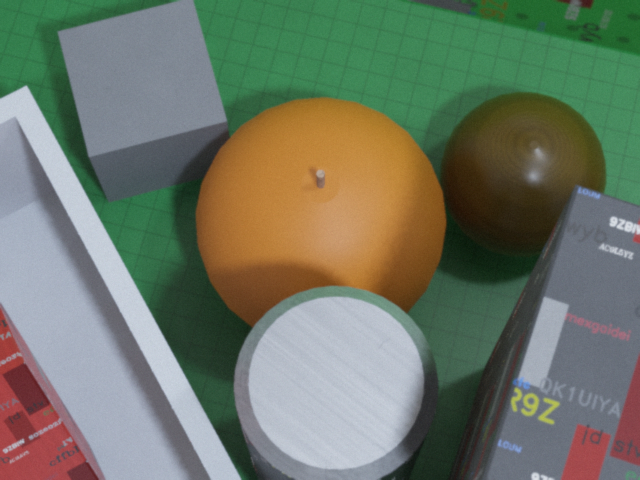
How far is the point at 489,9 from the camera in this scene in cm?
113.5

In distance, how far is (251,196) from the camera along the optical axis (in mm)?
455

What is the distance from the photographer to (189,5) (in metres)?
0.502

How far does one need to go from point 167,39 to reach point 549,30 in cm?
69.2

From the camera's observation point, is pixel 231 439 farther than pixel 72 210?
Yes

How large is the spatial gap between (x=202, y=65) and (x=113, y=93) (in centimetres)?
3.1

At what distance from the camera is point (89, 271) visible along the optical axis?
0.520 meters

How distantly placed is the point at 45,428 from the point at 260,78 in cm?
17.1

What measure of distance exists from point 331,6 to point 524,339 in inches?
10.14

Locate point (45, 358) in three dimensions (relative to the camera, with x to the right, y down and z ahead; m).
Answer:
(-0.096, 0.041, 0.511)

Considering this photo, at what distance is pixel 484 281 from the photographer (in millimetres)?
522

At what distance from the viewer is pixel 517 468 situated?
1.010 ft

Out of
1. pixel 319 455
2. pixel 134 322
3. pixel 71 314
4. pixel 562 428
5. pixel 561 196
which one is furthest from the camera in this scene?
pixel 71 314

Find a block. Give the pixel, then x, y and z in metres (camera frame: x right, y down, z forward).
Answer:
(146,98), at (-0.058, -0.048, 0.491)

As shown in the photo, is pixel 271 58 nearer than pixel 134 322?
No

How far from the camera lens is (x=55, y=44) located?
549 millimetres

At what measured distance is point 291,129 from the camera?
1.516 ft

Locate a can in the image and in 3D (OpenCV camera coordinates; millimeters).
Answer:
(335, 388), at (4, 38, 374)

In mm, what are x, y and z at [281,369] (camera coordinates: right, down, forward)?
(-10, 33, 376)
